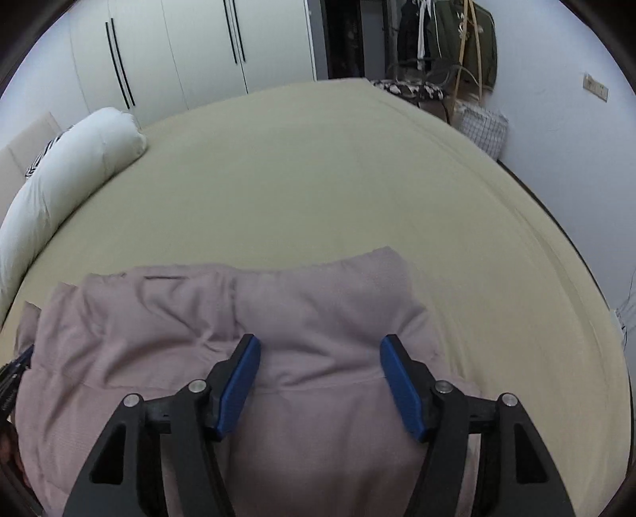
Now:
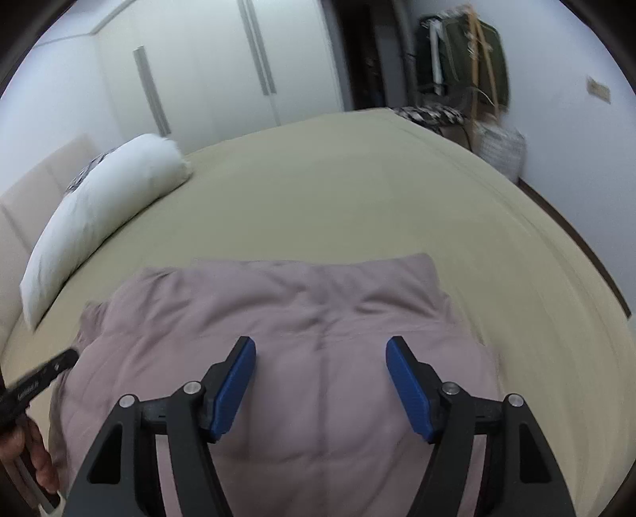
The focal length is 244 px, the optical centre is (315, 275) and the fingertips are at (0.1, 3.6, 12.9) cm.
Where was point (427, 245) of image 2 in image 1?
[398, 235]
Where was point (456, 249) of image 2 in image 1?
[434, 242]
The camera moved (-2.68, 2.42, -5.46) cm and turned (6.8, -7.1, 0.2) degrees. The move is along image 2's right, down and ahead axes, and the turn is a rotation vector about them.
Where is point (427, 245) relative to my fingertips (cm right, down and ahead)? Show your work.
Same point in image 1: (398, 235)
Lens distortion: small
With the camera's turn undone = (398, 235) rotated by (-6.8, 7.1, -0.2) degrees = (432, 263)
Parallax in y = 263 - 245 = 18 px
Pixels from centre = 263 - 275 = -12 px
Depth = (focal length * move down - pixels from centre * move ahead) / parallax = (244 * 2.42 - (-12) * (-5.46)) / 18 = (590.48 - 65.52) / 18 = 524.96 / 18 = 29.2 cm
Right of the camera ≈ 14.4 cm
Down from the camera ≈ -3.9 cm
From the fingertips = (right, down, depth) - fingertips = (14.4, -3.9, 29.2) - (0.1, 3.6, 12.9) = (14.3, -7.5, 16.3) cm
Would closing now pinch that exact spot? no
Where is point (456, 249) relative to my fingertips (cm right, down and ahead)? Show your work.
Same point in image 1: (434, 242)
Lens distortion: large, but it has little effect on this depth
With the camera's turn undone = (434, 242) rotated by (-6.8, 7.1, -0.2) degrees = (473, 269)
Parallax in y = 269 - 249 = 20 px
Pixels from centre = 269 - 275 = -6 px
Depth = (focal length * move down - pixels from centre * move ahead) / parallax = (244 * 2.42 - (-6) * (-5.46)) / 20 = (590.48 - 32.76) / 20 = 557.72 / 20 = 27.9 cm
Right of the camera ≈ 18.3 cm
Down from the camera ≈ -3.3 cm
From the fingertips = (right, down, depth) - fingertips = (18.3, -3.3, 27.9) - (0.1, 3.6, 12.9) = (18.2, -6.9, 15.0) cm
Would closing now pinch that exact spot? no
